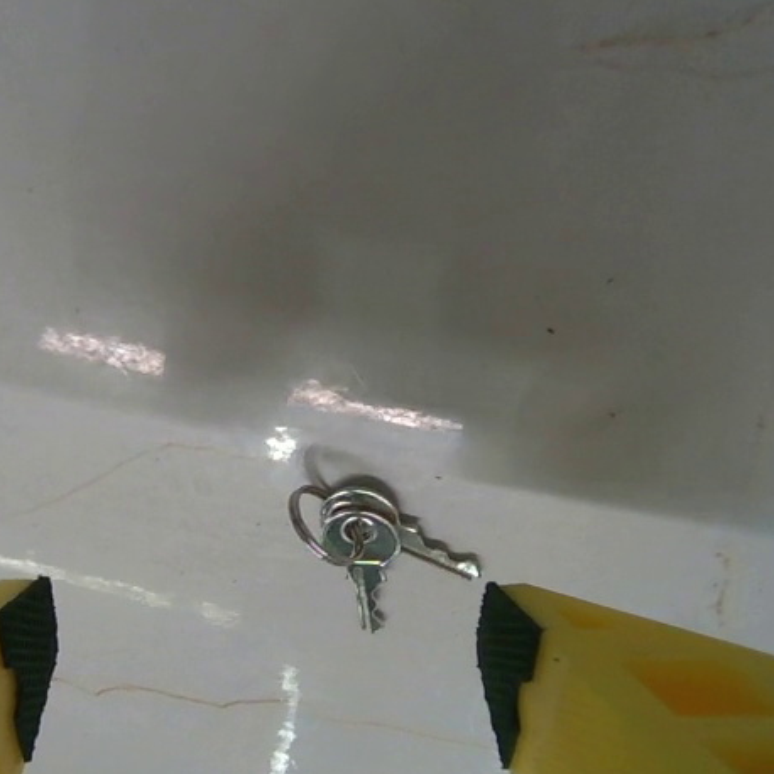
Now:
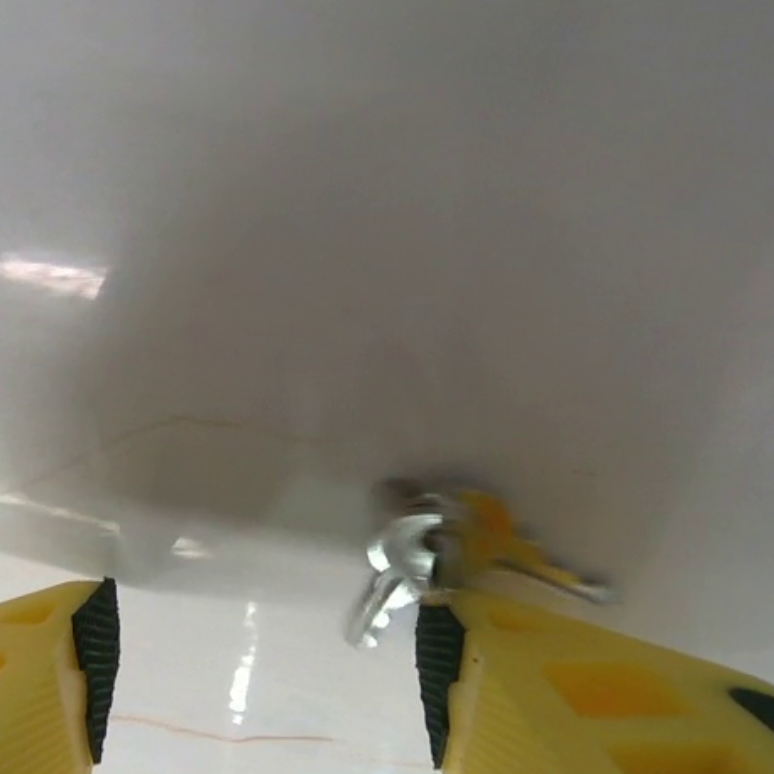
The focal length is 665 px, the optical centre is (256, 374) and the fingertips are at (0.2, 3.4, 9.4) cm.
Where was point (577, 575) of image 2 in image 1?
[451, 556]
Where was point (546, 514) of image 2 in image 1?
[420, 509]
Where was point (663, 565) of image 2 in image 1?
[508, 547]
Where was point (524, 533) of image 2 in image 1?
[406, 522]
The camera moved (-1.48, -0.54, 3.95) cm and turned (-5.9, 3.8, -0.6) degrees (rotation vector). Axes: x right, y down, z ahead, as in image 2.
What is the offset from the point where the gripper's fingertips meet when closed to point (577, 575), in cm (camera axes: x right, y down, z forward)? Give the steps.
Same point in image 1: (451, 556)
Lens distortion: small
Without the rotation = (451, 556) rotated by (5.9, -3.8, 0.6) degrees = (399, 483)
Disparity in x = 399 - 577 = -178 px
Pixels from centre = 399 - 256 = 143 px
Depth = (focal length * move right - pixels from centre * move ahead) / disparity = (665 * (-1.48) - 143 * 3.95) / (-178) = (-984.2 - 564.85) / (-178) = -1549.05 / (-178) = 8.7 cm
Right of the camera = (x - centre x) * depth / focal length = (577 - 256) * 8.7 / 665 = 4.2 cm
Down from the camera = (y - centre y) * depth / focal length = (575 - 374) * 8.7 / 665 = 2.6 cm
Offset = (right, down, depth) - fingertips = (4.2, 2.6, 8.7) - (0.2, 3.4, 9.4) = (4.0, -0.8, -0.7) cm
If I closed now, would that point be between the fingertips? maybe
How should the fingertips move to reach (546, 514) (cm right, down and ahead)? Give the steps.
Same point in image 1: (420, 509)
Lens distortion: small
Without the rotation = (420, 509) rotated by (5.9, -3.8, 0.6) degrees = (371, 439)
Disparity in x = 371 - 546 = -175 px
Pixels from centre = 371 - 256 = 115 px
Depth = (focal length * move right - pixels from centre * move ahead) / disparity = (665 * (-1.48) - 115 * 3.95) / (-175) = (-984.2 - 454.25) / (-175) = -1438.45 / (-175) = 8.2 cm
Right of the camera = (x - centre x) * depth / focal length = (546 - 256) * 8.2 / 665 = 3.6 cm
Down from the camera = (y - centre y) * depth / focal length = (514 - 374) * 8.2 / 665 = 1.7 cm
Offset = (right, down, depth) - fingertips = (3.6, 1.7, 8.2) - (0.2, 3.4, 9.4) = (3.4, -1.7, -1.2) cm
If I closed now, would that point be between the fingertips? no
